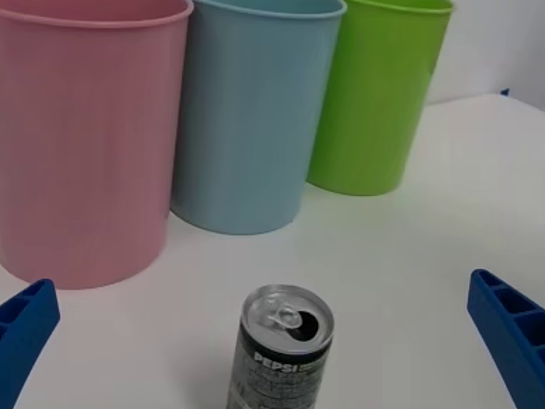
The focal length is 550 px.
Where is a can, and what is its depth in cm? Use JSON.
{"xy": [279, 380], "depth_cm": 29.2}
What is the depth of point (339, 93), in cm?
58.5
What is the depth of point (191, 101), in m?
0.491
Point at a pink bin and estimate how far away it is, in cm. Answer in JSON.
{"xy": [73, 118], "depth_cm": 37.8}
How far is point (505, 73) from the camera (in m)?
1.031
